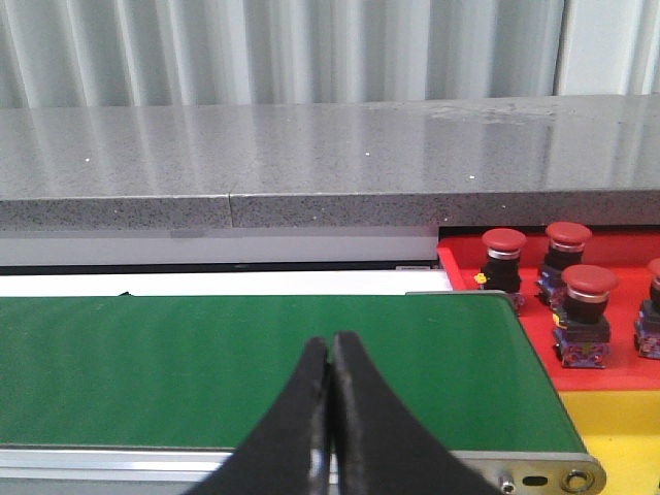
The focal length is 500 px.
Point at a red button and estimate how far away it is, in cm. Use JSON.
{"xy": [500, 239], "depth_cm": 44.6}
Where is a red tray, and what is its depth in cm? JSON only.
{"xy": [626, 253], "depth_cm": 53.0}
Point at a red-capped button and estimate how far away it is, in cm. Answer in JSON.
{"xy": [590, 278], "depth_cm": 37.5}
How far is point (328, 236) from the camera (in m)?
0.557
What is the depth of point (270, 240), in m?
0.565
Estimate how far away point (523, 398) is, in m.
0.278
